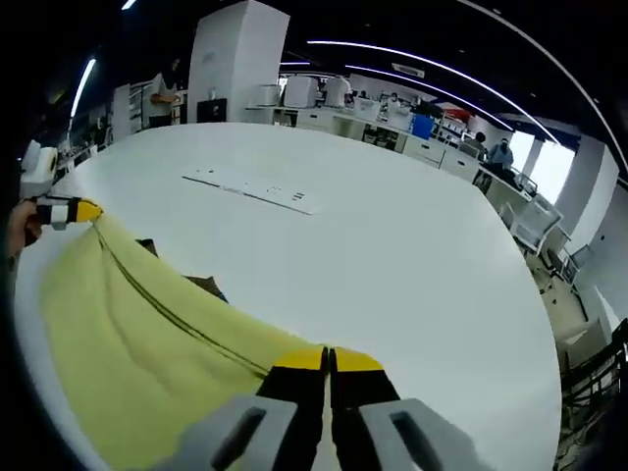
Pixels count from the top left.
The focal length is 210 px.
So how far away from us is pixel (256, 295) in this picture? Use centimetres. 16.6cm, roughly.
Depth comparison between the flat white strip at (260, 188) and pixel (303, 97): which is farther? Pixel (303, 97) is the more distant one.
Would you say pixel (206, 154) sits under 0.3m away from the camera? Nope.
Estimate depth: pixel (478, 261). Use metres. Somewhere near 0.254m.
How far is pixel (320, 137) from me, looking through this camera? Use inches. Pixel (320, 137) sits about 25.1in away.
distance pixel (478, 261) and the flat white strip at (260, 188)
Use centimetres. About 35.9cm apart.
